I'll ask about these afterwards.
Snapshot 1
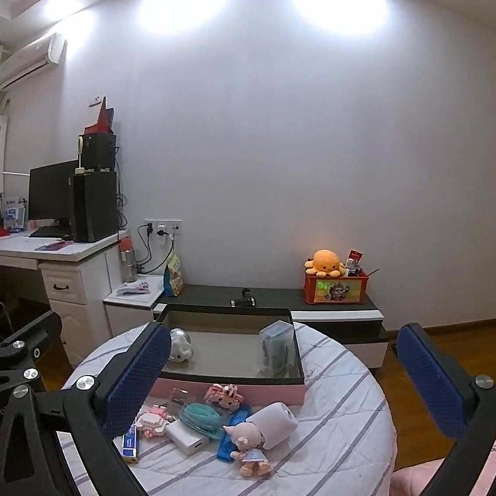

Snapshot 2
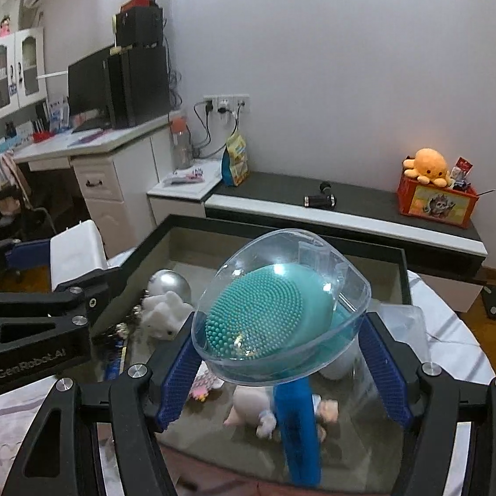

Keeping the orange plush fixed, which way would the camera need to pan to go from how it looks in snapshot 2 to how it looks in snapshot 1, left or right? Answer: right
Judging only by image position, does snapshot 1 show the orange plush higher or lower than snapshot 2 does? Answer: lower
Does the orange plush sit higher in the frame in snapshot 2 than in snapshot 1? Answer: yes
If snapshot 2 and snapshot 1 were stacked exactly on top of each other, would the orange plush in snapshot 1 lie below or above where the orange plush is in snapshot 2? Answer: below
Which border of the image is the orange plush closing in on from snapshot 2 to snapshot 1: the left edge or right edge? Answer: left edge
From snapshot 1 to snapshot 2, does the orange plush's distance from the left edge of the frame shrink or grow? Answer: grow
